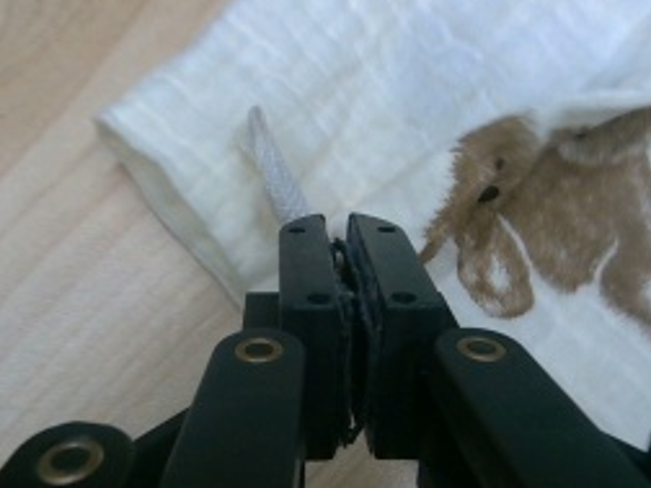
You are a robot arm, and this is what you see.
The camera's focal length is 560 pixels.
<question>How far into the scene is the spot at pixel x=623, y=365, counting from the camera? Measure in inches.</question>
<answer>4.6 inches</answer>
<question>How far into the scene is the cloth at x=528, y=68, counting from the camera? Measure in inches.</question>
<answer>5.6 inches</answer>
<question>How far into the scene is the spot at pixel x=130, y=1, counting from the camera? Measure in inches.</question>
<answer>5.8 inches</answer>
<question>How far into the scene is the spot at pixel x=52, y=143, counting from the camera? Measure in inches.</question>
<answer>5.2 inches</answer>
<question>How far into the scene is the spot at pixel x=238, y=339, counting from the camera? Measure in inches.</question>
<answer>3.1 inches</answer>
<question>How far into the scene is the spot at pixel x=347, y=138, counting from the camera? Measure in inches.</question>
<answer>5.2 inches</answer>
